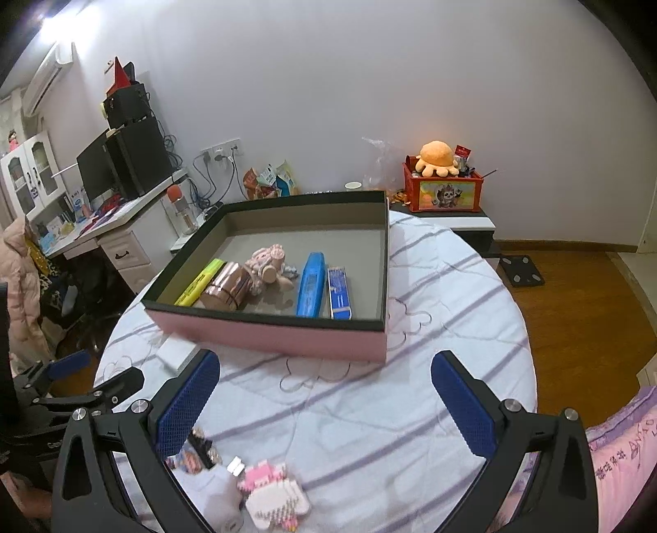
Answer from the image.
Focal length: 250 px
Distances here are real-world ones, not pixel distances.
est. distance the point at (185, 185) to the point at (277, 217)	112 cm
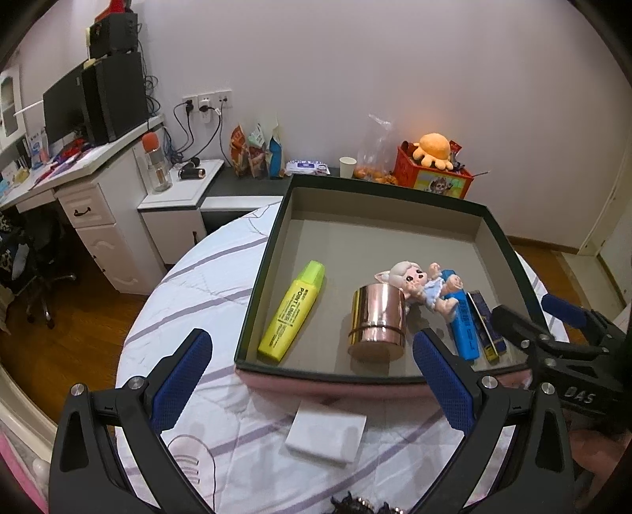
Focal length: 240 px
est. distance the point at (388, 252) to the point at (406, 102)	96 cm
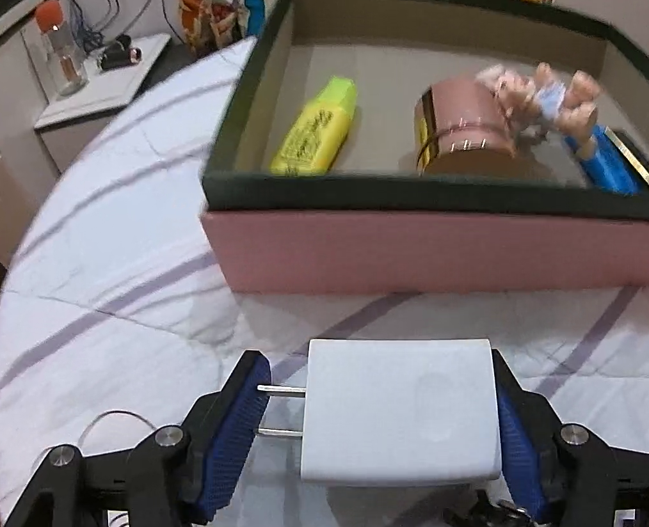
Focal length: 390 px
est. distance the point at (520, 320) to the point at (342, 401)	9 cm
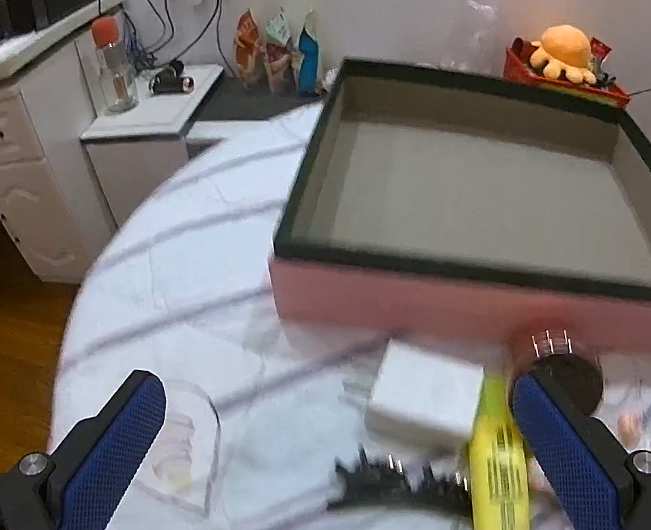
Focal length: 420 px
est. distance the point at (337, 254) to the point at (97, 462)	14 cm
